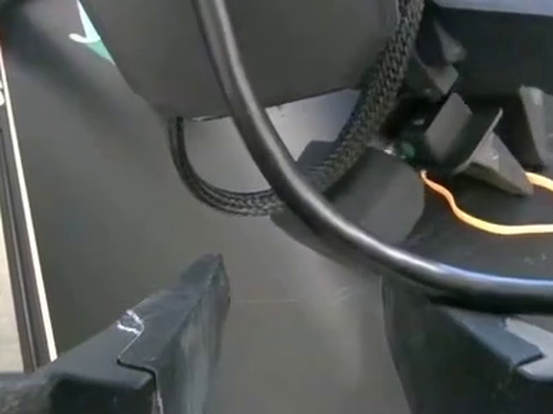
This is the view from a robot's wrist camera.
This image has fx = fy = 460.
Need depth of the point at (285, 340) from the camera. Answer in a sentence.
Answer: Seen from the camera, the point at (285, 340) lies at a depth of 24.5 cm.
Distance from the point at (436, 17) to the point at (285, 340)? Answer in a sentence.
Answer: The actual distance between the point at (285, 340) and the point at (436, 17) is close to 16.9 cm.
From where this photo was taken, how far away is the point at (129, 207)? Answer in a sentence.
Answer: The distance from the camera to the point at (129, 207) comes out to 30.6 cm.
